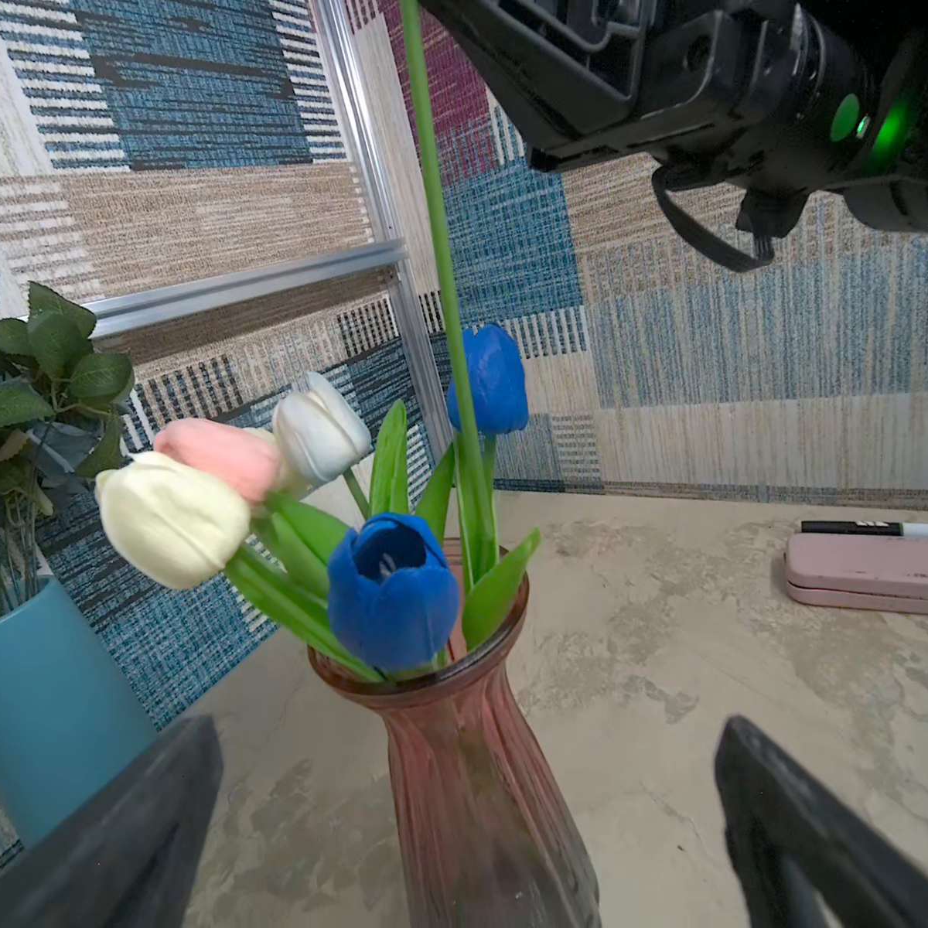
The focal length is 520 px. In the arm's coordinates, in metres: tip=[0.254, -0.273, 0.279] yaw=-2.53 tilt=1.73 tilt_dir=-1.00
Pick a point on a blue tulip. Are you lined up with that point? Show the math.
Blue tulip: pixel (394, 588)
Where the gripper would land if lowered vertically: below the image
Gap right in the image ~ -0.011 m
Gap up in the image ~ 0.032 m
Image right, in the arm's axes = (cos(yaw), sin(yaw)) = (cos(-2.53), sin(-2.53)) = (-0.819, -0.574)
Image up, in the arm's axes = (-sin(yaw), cos(yaw)) = (0.574, -0.819)
Move = gap right * image right + gap up * image up = -0.011 * (-0.819, -0.574) + 0.032 * (0.574, -0.819) = (0.027, -0.020) m
Goal = tip + move = (0.254, -0.273) + (0.027, -0.020) = (0.281, -0.293) m
Distance to move = sqrt(0.027**2 + (-0.020)**2) = 0.034 m
Lined up (within 0.02 m)? 0.034 >= 0.02, so no
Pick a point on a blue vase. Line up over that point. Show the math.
Blue vase: pixel (54, 720)
Where the gripper would land if lowered vertically: below the image
Gap right in the image ~ -0.306 m
Gap up in the image ~ 0.208 m
Image right, in the arm's axes = (cos(yaw), sin(yaw)) = (cos(-2.53), sin(-2.53)) = (-0.819, -0.574)
Image up, in the arm's axes = (-sin(yaw), cos(yaw)) = (0.574, -0.819)
Move = gap right * image right + gap up * image up = -0.306 * (-0.819, -0.574) + 0.208 * (0.574, -0.819) = (0.370, 0.005) m
Goal = tip + move = (0.254, -0.273) + (0.370, 0.005) = (0.624, -0.268) m
Distance to move = sqrt(0.370**2 + 0.005**2) = 0.370 m
Lined up before moving (within 0.02 m)? 0.370 >= 0.02, so no
